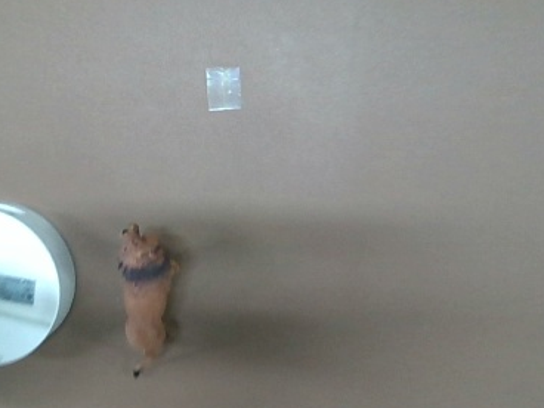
Q: At what distance from the camera does the spot at pixel <306, 216> appear? [mm] Number only.
A: 423
Q: depth from camera for the spot at pixel <154, 228>
[mm] Number only.
A: 421
Q: Give the depth of the spot at pixel <43, 42> relative to the camera. [mm] Number only.
A: 401
Q: What distance separates the spot at pixel <175, 223> from the camera? [mm] Number only.
A: 421
Q: Quick check: how far is the spot at pixel <43, 42> from the spot at pixel <154, 228>? [mm] Number only.
A: 157
Q: the depth at the spot at pixel <184, 215>? [mm] Number only.
A: 421
Q: I'd like the distance from the camera to the spot at pixel <52, 135>. [mm] Number only.
A: 410
Q: Estimate the camera's range to the spot at pixel <291, 359>. [mm] Number only.
A: 437
